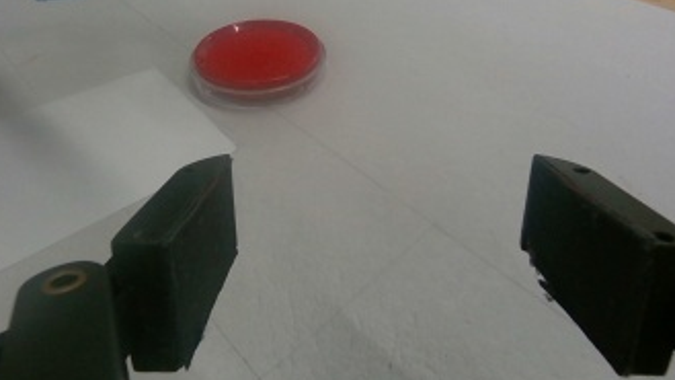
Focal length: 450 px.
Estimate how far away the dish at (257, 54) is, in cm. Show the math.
Physical size: about 7.6 cm
Edge pixels: (191, 59), (323, 59)
Apparent size = 323 - 191 = 132 px
Depth = focal length * physical size / apparent size = 450 * 7.6 / 132 = 25.9 cm
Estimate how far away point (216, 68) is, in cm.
25.2
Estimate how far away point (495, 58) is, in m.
0.286
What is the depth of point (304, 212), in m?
0.194
